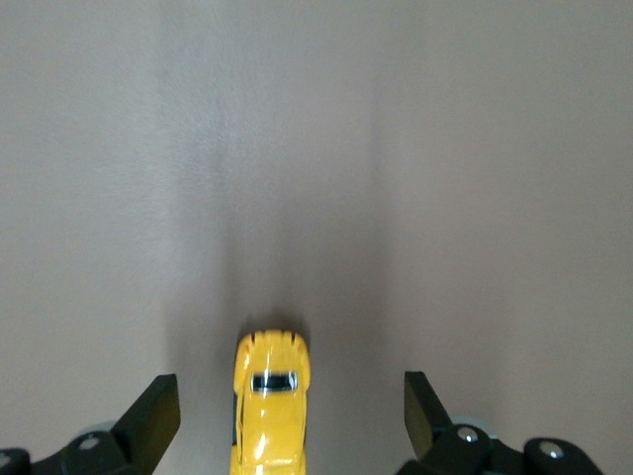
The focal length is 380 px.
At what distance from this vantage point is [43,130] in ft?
0.692

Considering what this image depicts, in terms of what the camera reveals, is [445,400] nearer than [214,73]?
No

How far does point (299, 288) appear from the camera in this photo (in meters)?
0.244

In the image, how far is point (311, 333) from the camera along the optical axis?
24.8cm

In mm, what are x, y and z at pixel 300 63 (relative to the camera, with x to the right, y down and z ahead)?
(-11, -106, 231)

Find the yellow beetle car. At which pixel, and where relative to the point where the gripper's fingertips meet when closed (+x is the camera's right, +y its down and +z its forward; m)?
[269,409], offset (-0.015, 0.028, 0.034)

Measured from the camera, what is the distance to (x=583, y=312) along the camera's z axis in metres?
0.282

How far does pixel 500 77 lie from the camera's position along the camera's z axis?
25.4 cm

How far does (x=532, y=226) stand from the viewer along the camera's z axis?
0.268m

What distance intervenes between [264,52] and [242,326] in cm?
16.7

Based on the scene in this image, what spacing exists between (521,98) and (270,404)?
0.251 m

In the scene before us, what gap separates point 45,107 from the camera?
0.210 metres

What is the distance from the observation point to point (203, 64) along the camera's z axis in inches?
8.73

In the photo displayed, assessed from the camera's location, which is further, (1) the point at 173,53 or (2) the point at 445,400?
(2) the point at 445,400

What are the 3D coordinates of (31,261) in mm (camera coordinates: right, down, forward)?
(-164, 13, 216)

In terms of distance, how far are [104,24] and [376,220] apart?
0.194m

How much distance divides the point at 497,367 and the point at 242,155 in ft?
0.753

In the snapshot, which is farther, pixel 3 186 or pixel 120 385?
pixel 120 385
